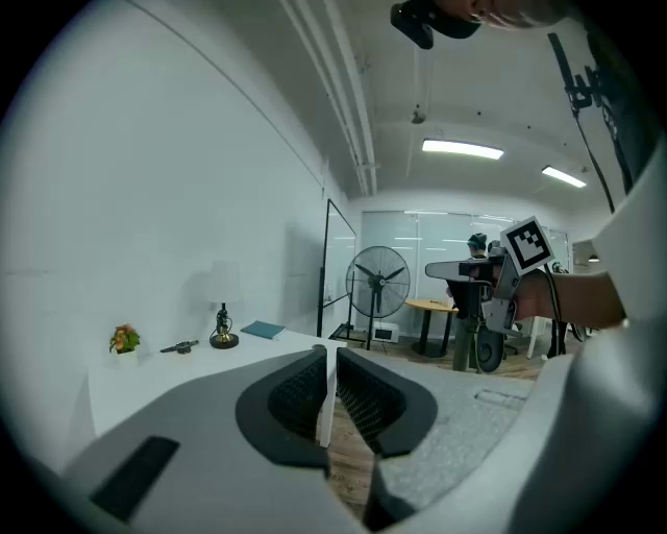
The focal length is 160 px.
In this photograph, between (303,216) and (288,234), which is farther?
(303,216)

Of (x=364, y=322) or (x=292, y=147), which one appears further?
(x=364, y=322)

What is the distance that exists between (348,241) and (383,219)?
1.47m

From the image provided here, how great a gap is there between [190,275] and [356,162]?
8.095ft

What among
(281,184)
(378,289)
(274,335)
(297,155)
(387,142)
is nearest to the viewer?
(274,335)

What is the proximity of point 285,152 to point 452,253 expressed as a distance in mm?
3125

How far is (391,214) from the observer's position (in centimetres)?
298.2

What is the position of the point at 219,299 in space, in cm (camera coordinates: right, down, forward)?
(-46.8, 13.0, 55.8)

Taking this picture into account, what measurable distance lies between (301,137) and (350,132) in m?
0.64

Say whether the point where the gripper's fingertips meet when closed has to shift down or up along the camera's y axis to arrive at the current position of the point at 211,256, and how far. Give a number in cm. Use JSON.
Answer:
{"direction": "up", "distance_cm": 11.2}

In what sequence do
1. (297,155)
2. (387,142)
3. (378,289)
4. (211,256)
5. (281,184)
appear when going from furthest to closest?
(387,142) > (378,289) > (297,155) > (281,184) > (211,256)

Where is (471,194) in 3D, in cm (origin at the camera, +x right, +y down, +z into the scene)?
(285.1, -152.5, 243.9)

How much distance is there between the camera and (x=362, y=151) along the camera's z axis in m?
1.98

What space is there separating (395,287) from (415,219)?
1.85 m

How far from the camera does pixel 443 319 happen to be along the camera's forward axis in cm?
242.2

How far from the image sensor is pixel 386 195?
3.02 meters

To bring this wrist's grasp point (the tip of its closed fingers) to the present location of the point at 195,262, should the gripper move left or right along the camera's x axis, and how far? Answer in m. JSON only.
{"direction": "left", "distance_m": 0.612}

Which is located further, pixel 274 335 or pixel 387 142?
pixel 387 142

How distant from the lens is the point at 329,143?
208.9 cm

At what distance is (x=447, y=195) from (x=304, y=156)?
2.89 meters

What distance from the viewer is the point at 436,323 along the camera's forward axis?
246.3cm

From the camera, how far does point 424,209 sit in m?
2.76

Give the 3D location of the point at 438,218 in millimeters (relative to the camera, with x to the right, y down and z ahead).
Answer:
(2063, -982, 2680)

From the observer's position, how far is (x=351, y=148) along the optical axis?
1828mm

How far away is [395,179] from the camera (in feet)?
9.69

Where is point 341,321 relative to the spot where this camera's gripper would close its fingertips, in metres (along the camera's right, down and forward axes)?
(0.140, 0.930, 2.688)

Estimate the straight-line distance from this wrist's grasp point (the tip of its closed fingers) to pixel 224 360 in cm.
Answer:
68.4
